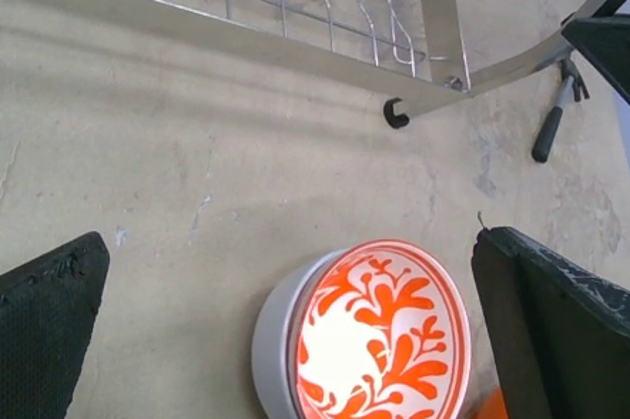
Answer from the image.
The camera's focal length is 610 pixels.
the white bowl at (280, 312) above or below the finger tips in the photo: below
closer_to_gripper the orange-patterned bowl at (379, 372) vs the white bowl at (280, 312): the white bowl
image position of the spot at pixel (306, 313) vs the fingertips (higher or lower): lower
